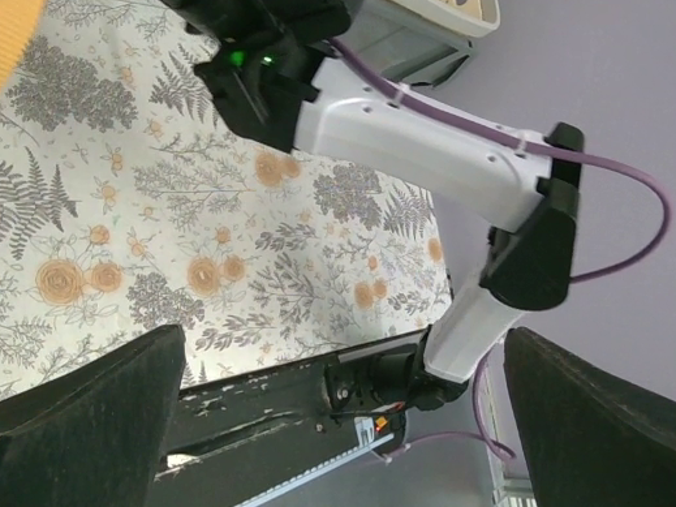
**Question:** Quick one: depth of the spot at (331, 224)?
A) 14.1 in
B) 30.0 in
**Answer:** B

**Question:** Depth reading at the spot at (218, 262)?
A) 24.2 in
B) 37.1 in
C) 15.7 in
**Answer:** A

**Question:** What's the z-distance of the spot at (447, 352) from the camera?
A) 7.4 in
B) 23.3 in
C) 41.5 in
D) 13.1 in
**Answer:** B

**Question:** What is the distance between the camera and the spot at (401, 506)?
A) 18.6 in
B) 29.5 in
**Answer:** B

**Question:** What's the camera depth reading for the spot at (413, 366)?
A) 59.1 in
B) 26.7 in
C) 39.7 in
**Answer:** B

